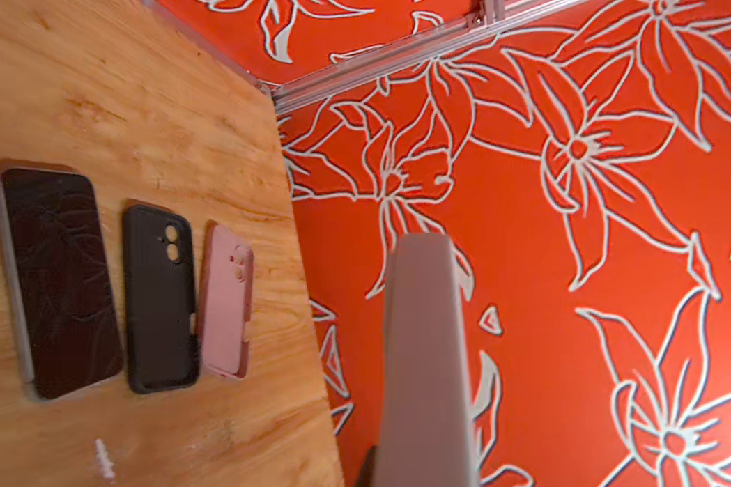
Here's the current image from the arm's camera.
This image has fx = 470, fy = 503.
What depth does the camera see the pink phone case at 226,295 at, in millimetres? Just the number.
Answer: 510
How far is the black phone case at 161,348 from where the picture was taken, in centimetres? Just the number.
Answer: 39.8
